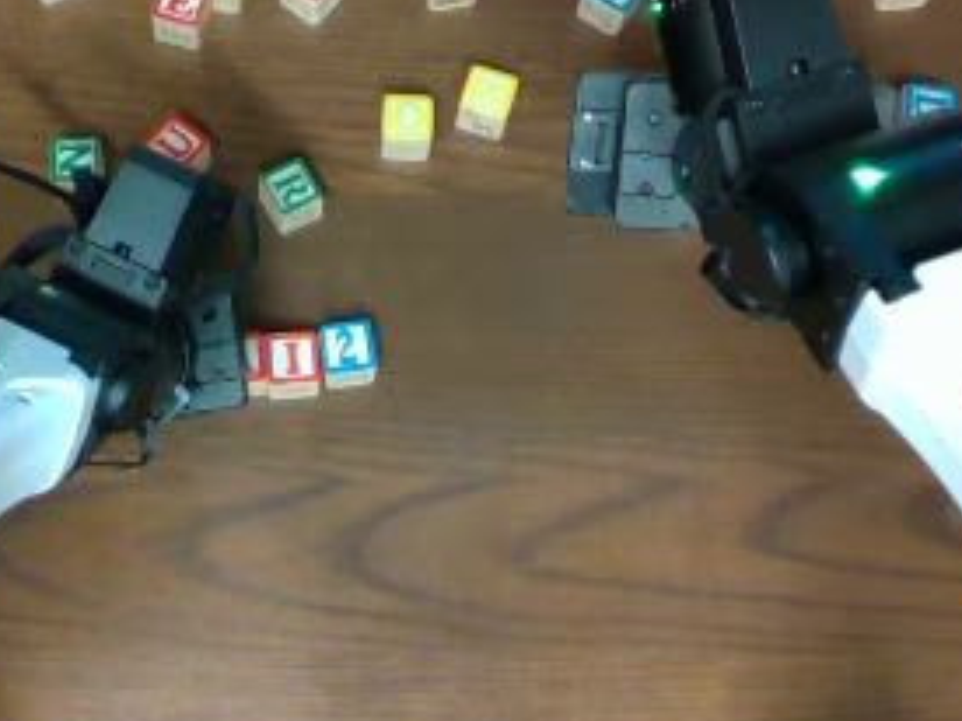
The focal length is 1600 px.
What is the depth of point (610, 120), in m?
0.717
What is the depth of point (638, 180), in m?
0.702
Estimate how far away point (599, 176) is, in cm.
73.0
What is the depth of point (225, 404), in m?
0.810
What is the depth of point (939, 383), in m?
0.487
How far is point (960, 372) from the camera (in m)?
0.482
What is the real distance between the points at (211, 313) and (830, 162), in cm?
36.4
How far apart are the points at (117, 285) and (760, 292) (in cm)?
28.1
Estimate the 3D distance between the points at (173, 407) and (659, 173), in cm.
27.3
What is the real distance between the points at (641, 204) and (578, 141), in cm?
4.2
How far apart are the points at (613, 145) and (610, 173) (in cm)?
1.3
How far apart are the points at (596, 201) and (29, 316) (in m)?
0.269
